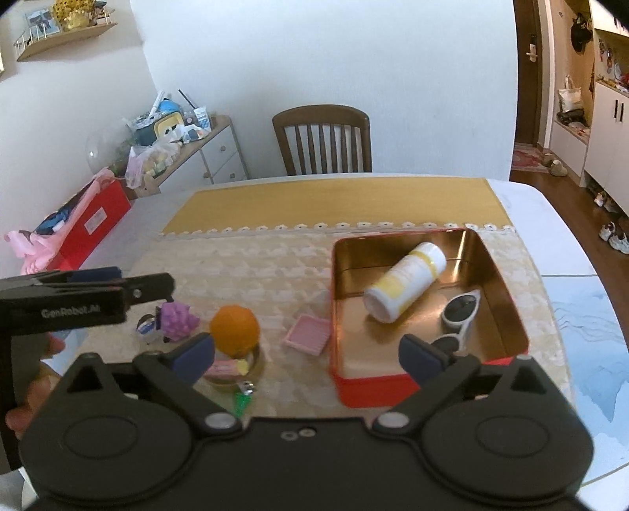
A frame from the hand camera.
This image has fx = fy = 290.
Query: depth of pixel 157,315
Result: 33.7 cm
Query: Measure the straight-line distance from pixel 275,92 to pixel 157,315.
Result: 108.6 cm
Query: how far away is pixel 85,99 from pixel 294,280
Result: 104.6 cm
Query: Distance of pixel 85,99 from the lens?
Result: 69.2 cm
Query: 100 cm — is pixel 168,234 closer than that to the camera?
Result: yes
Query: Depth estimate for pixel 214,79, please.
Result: 105.0 cm
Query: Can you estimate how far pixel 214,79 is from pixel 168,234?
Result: 90.8 cm
